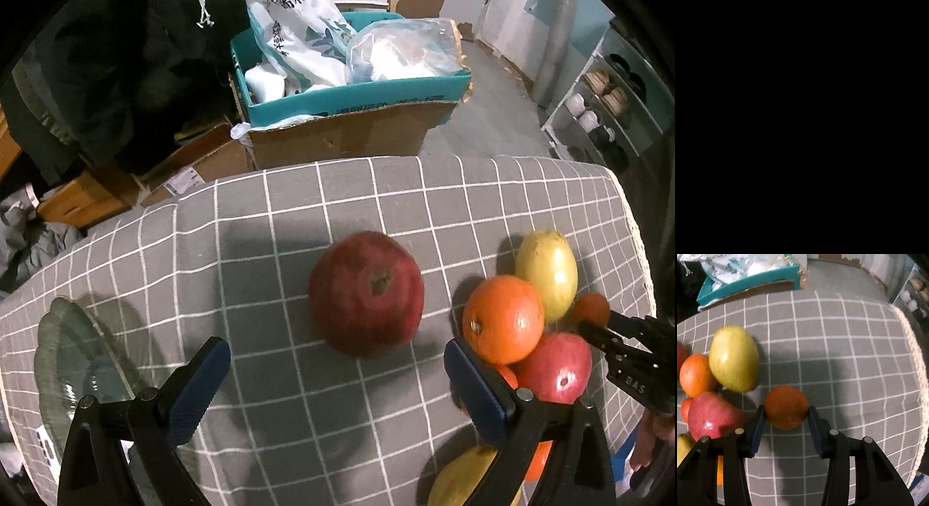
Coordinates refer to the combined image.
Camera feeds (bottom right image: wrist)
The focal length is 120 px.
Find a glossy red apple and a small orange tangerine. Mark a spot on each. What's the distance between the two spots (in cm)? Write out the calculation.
Glossy red apple: at (712, 416), depth ≈ 8.8 cm
Small orange tangerine: at (786, 406), depth ≈ 10.2 cm
Offset in the image plane ≈ 6.6 cm
Depth offset = 10.2 − 8.8 = 1.4 cm
Total distance = √(offset in the image plane² + depth offset²) = √(6.6² + 1.4²) = 6.7 cm
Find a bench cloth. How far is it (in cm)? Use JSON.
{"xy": [850, 335], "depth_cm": 15.4}
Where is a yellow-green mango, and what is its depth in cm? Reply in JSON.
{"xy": [733, 358], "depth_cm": 10.9}
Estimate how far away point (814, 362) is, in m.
0.157
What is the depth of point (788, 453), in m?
0.133
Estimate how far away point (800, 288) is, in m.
0.339
